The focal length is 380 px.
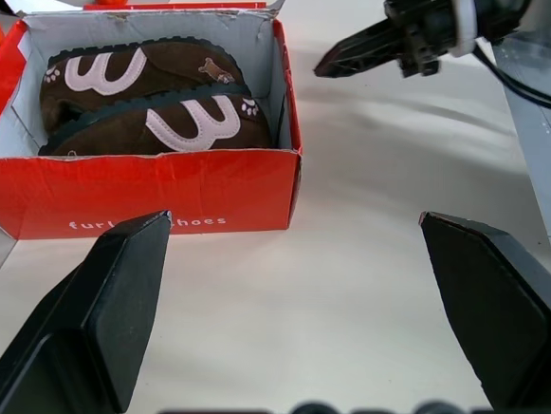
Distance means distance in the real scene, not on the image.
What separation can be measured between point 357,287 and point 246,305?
0.230ft

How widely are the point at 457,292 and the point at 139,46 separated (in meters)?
0.254

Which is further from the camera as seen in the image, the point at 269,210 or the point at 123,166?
the point at 269,210

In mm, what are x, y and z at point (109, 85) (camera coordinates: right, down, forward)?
(-108, -79, 238)

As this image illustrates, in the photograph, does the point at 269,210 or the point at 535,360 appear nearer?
the point at 535,360

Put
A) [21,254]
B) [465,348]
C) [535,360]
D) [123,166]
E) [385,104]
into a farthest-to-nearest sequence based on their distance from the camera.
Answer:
[385,104], [21,254], [123,166], [465,348], [535,360]

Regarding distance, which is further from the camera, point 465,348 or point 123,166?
point 123,166

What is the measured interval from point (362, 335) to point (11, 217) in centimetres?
21.7

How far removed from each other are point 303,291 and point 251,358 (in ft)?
0.168

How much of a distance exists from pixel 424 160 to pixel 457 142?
4.0 cm

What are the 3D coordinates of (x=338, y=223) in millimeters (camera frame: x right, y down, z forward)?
(43, 12, 261)

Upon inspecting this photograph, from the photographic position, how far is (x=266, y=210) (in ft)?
0.762

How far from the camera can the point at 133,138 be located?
210 mm

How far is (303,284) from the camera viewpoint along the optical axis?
0.235 meters

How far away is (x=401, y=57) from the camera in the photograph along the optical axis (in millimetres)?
270

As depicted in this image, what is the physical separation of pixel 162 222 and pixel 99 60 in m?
0.202

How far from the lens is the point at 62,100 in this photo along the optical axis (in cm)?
23.7

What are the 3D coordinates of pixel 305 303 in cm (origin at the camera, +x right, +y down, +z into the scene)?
(1.8, 5.9, 22.8)

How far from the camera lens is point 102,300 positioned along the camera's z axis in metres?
0.062

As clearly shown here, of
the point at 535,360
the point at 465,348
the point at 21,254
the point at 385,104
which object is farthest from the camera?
the point at 385,104

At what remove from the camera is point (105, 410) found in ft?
0.222

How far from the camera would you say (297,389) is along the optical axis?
7.85 inches

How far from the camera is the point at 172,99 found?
222mm
